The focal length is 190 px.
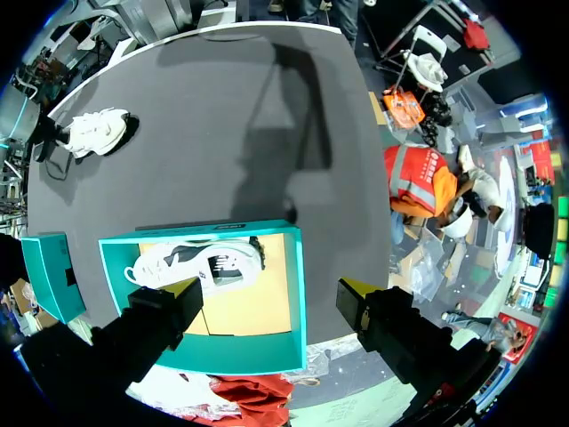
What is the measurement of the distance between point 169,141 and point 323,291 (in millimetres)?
516

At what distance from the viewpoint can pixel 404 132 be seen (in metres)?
1.239

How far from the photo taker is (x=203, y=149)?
15.05 inches

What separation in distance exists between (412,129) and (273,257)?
1.646m

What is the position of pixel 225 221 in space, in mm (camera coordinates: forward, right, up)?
(393, -109, -20)

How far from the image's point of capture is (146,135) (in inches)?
14.38

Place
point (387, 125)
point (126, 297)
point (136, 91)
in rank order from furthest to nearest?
point (387, 125)
point (136, 91)
point (126, 297)

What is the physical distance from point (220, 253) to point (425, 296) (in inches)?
81.36

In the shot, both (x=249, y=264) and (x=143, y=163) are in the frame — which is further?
(x=143, y=163)

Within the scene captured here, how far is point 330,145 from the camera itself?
40.8 centimetres

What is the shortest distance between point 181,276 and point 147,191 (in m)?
0.229

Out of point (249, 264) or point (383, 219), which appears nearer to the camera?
point (249, 264)

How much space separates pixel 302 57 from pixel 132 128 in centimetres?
50.9

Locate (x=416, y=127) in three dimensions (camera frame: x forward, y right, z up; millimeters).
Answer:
(1213, 1256, 753)

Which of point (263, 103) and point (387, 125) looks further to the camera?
point (387, 125)

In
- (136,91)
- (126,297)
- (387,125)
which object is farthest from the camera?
(387,125)

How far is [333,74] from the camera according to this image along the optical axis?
40.3 cm

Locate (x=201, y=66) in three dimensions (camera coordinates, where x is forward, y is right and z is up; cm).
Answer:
(36.9, -20.5, 39.7)

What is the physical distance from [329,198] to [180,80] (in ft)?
1.633

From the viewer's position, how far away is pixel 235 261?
342 millimetres

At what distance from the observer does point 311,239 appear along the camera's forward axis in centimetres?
41.2

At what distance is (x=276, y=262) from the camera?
0.402m

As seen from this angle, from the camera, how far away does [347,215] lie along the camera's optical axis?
41.8cm
